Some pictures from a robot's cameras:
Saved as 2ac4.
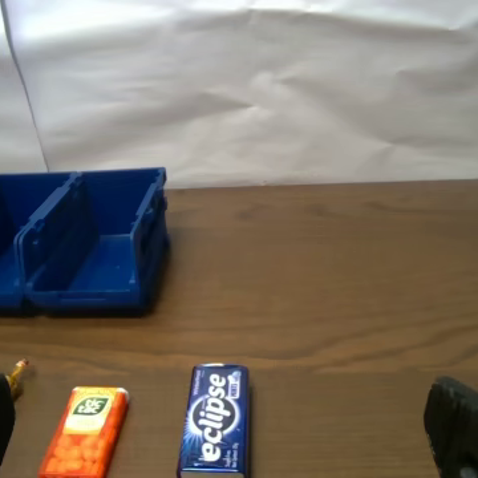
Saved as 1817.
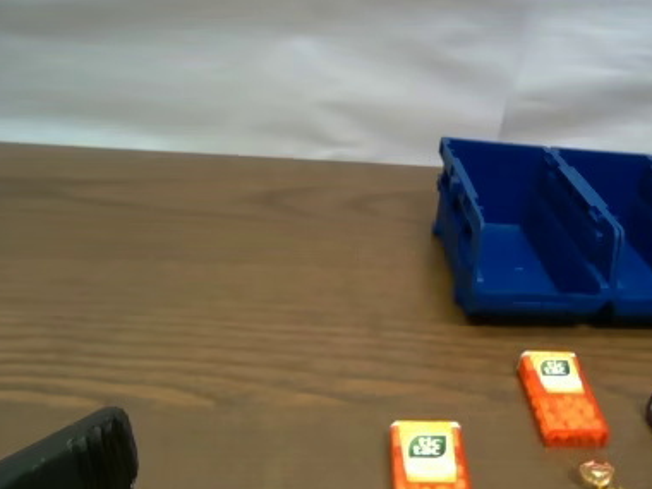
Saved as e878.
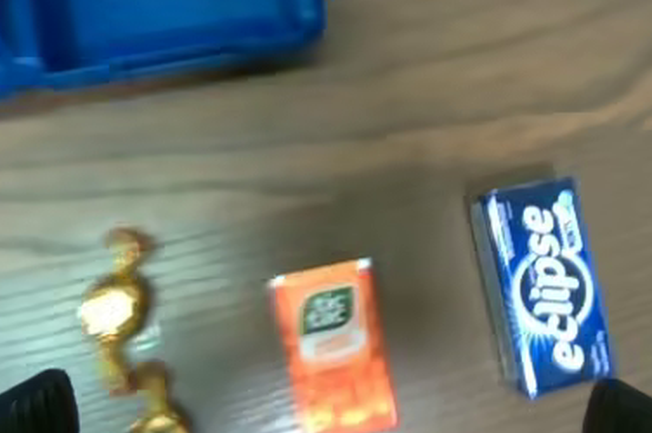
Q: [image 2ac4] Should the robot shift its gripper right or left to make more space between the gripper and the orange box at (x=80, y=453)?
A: right
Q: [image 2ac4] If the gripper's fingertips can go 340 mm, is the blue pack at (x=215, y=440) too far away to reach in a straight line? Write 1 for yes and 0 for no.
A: 0
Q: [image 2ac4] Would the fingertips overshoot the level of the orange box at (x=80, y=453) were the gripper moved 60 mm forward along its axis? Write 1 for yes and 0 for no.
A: 0
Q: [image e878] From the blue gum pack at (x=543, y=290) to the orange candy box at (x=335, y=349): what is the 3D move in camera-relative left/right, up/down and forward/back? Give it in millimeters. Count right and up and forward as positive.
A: (-78, -21, -5)
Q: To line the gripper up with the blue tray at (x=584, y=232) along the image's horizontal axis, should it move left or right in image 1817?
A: right
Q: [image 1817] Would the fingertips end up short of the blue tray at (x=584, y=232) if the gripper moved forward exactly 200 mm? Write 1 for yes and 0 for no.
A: 1
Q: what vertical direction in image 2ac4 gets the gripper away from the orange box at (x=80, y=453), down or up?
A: up
